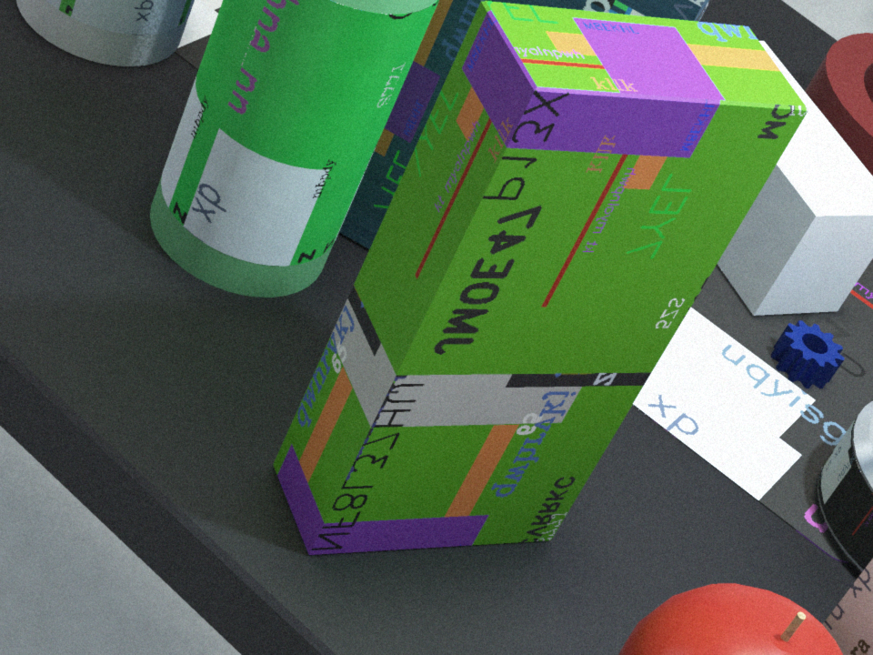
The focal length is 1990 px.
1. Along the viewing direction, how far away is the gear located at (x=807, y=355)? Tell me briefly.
The camera is 75cm from the gear located at (x=807, y=355).
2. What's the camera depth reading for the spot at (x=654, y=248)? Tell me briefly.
Around 56cm.
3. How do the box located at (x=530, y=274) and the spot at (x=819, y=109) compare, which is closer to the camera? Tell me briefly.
The box located at (x=530, y=274).
